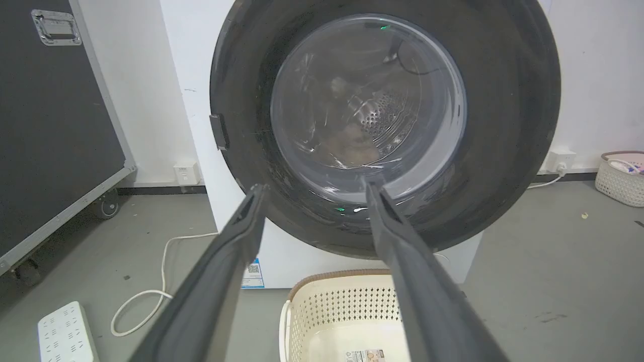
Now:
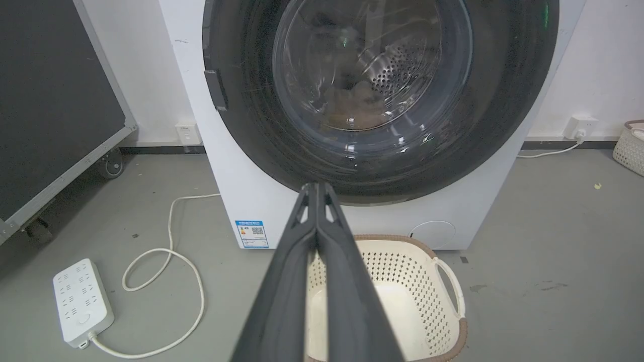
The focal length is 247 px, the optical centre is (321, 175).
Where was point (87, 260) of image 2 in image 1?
[76, 303]
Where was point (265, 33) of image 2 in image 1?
[265, 83]
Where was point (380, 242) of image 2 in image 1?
[381, 276]
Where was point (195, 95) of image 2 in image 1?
[199, 137]
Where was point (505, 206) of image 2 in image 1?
[498, 239]
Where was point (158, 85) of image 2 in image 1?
[160, 128]
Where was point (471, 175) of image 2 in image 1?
hidden
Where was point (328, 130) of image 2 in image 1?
[322, 167]
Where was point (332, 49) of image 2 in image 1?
[324, 96]
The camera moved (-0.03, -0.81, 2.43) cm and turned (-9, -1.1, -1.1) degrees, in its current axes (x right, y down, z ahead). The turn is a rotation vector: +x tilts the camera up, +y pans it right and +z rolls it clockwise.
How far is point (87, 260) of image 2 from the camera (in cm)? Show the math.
Match in image 1: (76, 303)
Lens distortion: too large to triangulate
Estimated depth ≈ 67.1 cm
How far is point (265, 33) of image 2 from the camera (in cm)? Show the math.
Match in image 1: (265, 83)
Lens distortion: small
Corrected for the turn = (265, 83) rotated by (9, 1.1, 1.1) degrees = (268, 35)
Parallax in x = 268 - 265 = 3 px, too small to triangulate
Estimated depth ≈ 36.2 cm
